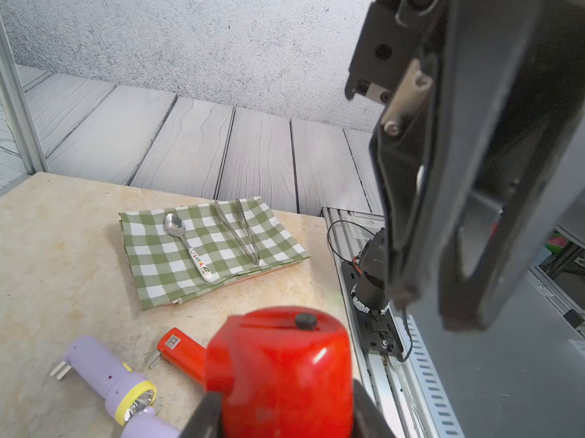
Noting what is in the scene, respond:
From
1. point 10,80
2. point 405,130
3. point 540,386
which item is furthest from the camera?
point 10,80

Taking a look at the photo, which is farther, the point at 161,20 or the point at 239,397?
the point at 161,20

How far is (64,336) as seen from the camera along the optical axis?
34.7 centimetres

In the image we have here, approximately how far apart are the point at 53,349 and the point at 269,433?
41.7cm

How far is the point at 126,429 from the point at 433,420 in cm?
38.4

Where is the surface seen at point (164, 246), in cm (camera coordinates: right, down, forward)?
(-23.5, 4.9, 49.5)

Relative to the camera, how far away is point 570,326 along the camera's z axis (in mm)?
606

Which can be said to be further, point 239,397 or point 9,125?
point 9,125

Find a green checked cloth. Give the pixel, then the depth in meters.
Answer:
[163, 266], 0.458 meters

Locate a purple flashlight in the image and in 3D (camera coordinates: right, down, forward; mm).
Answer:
(104, 373), at (-213, 164, 297)

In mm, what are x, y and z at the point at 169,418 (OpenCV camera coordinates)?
(-144, 217, 309)

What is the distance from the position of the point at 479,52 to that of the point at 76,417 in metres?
0.433

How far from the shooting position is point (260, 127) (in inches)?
25.88

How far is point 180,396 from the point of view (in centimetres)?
33.0

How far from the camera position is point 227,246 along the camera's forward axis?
1.768ft

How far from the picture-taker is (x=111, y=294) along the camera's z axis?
1.341ft

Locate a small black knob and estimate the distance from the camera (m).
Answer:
(305,322), 0.076 m

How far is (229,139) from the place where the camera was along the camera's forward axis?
66.5 cm

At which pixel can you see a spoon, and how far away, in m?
[186, 244], 0.507 m

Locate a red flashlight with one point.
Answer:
[280, 365]

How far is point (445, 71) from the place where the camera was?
0.075m

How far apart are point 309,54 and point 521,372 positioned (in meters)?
0.667
